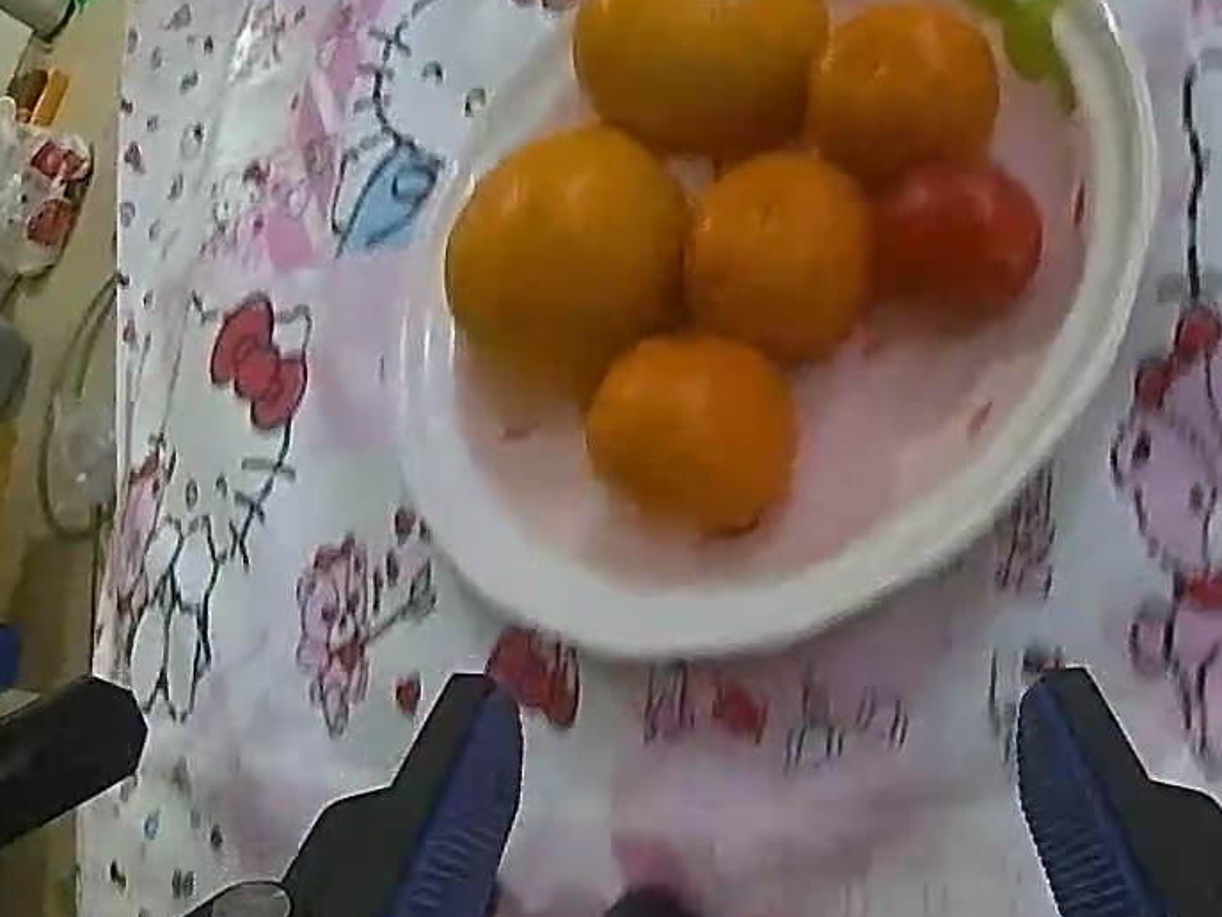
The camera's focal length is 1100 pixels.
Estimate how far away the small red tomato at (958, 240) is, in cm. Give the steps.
Physical span: about 3.0 cm
Edges: (958, 164), (958, 313)
Span in the image = 313 - 164 = 149 px
Depth = focal length * physical span / span in the image = 1100 * 3.0 / 149 = 22.1 cm
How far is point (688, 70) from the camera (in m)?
0.24
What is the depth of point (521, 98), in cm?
29.8
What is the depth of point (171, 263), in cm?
37.2
